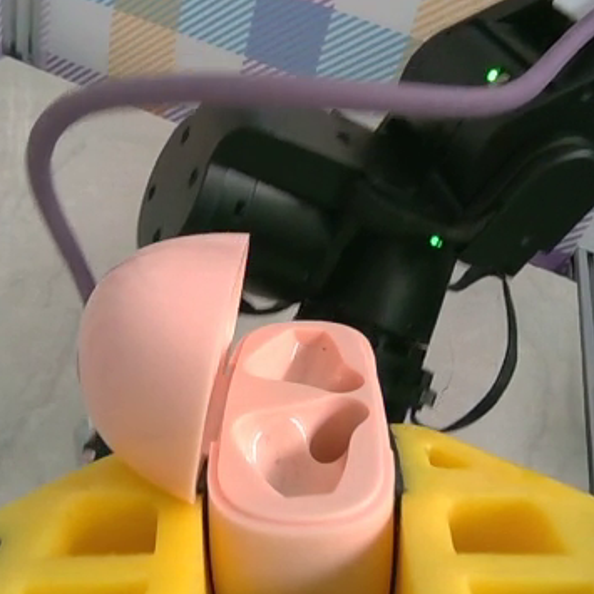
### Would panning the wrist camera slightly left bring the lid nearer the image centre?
yes

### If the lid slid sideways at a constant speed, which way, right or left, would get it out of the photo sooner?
left

